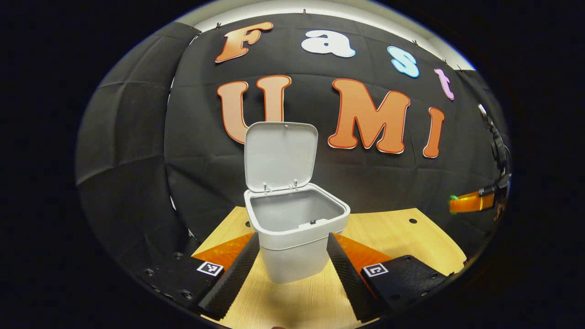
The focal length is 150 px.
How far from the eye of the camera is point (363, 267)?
2.64 inches

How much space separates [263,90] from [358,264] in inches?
24.36

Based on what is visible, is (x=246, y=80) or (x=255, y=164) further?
(x=246, y=80)

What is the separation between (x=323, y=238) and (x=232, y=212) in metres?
0.631

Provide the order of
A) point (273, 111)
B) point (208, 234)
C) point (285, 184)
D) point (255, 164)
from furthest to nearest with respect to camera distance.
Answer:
point (208, 234)
point (273, 111)
point (285, 184)
point (255, 164)

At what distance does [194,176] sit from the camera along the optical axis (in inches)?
24.72

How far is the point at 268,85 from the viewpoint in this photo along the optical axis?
0.487 m

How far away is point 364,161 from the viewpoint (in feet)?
1.910

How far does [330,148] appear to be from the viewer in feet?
1.877

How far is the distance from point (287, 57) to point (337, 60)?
20.7cm

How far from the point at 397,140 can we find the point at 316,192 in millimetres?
460

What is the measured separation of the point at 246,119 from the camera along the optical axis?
1.839 feet

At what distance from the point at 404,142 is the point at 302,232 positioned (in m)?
0.634

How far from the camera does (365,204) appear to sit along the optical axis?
67.4cm

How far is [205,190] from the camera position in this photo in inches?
26.20

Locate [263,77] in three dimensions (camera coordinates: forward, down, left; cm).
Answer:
(48.0, -41.4, 11.9)

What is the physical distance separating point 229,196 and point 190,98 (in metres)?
0.598

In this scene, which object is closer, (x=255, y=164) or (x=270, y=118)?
(x=255, y=164)

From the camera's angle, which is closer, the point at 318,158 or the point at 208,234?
the point at 318,158

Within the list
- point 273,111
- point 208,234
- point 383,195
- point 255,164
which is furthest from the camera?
point 208,234

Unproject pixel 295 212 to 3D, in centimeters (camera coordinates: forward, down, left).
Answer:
(48.9, 17.8, -0.8)

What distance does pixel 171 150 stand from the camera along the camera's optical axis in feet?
1.790

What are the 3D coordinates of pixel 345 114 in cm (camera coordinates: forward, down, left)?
(51.0, -23.2, -20.4)
